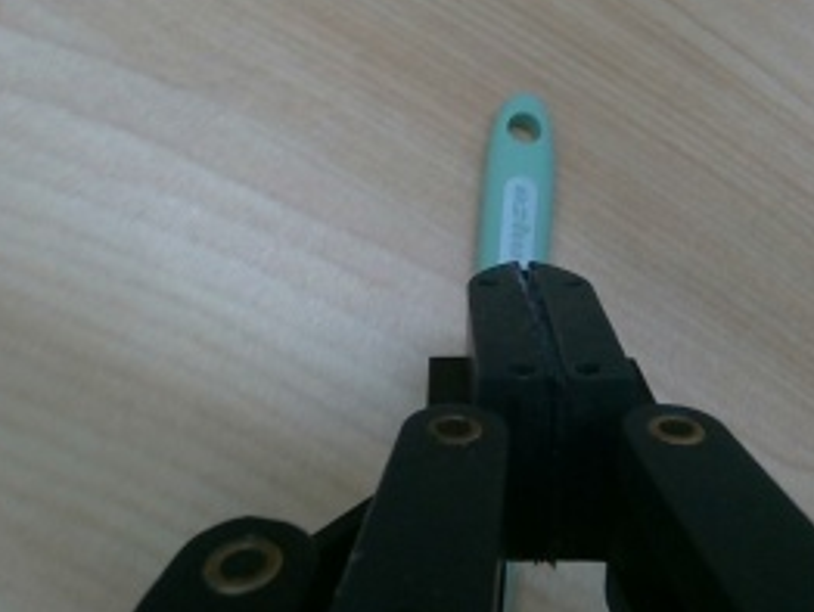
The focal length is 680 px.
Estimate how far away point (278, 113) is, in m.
0.146
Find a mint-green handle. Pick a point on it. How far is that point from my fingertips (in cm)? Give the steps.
Where the fingertips would meet: at (518, 315), depth ~ 11.2 cm
Mint-green handle: at (517, 166), depth ~ 14.5 cm
Forward = object depth - fingertip depth = 14.5 - 11.2 = 3.3 cm
Right of the fingertips ~ 0.2 cm
Down from the fingertips ~ -3.0 cm
Straight-line distance = sqrt(forward**2 + right**2 + down**2) = sqrt(3.3**2 + 0.2**2 + (-3.0)**2) = 4.5 cm
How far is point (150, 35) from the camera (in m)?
0.147
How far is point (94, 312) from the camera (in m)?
0.131
